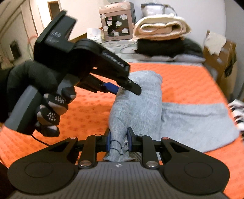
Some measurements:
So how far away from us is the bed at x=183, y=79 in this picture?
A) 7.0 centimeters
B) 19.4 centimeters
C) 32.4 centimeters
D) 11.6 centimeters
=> C)
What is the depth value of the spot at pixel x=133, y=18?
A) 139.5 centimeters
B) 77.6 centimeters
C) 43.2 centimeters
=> B)
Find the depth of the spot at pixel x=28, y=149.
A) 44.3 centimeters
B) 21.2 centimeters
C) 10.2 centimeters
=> B)
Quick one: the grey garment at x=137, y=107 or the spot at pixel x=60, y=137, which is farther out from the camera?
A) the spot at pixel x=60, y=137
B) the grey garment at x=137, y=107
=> A)
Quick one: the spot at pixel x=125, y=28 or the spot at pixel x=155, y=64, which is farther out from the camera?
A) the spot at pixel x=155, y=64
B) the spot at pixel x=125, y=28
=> B)
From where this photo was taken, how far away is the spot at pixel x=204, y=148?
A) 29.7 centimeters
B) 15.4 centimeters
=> B)
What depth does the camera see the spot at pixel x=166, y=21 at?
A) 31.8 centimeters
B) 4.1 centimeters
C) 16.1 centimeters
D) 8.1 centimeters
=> A)
